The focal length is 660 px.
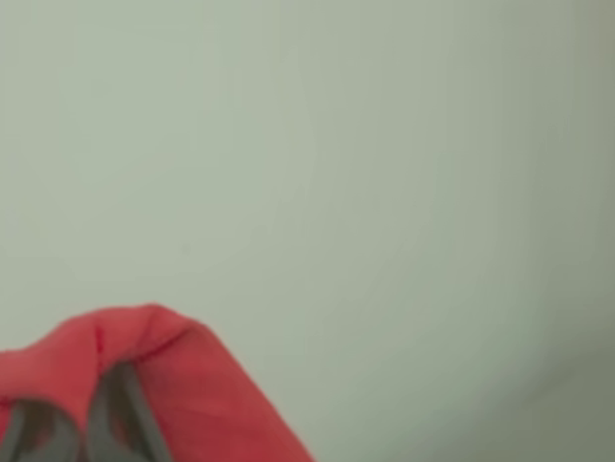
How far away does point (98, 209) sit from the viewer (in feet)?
2.232

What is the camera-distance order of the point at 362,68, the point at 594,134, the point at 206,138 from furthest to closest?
the point at 594,134, the point at 362,68, the point at 206,138

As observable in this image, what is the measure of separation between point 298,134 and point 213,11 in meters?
0.194

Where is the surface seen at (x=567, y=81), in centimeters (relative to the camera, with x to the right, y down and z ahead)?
(43.0, -25.6, 133.1)

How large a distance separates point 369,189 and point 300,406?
31.3cm

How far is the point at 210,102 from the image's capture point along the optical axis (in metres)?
0.785

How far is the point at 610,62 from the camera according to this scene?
1437 mm

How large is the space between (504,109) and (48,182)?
799 mm

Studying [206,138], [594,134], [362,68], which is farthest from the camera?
[594,134]

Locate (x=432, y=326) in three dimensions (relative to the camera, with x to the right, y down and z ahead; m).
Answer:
(0.179, 0.146, 1.080)

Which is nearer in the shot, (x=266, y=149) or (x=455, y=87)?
(x=266, y=149)

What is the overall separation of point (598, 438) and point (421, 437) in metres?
0.352

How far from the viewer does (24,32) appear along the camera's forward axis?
2.023 ft

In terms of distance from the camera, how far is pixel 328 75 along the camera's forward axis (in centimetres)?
91.3

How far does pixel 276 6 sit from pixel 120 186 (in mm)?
310

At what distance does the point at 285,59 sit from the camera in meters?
0.862

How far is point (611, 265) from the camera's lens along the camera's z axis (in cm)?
146.4

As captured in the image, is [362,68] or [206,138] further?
[362,68]

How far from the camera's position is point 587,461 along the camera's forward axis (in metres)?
0.717

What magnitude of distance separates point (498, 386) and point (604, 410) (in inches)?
14.94

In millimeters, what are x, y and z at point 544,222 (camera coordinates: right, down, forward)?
(388, -9, 1293)

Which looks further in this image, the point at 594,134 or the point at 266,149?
the point at 594,134

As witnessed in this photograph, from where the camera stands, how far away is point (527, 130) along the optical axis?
1.248m
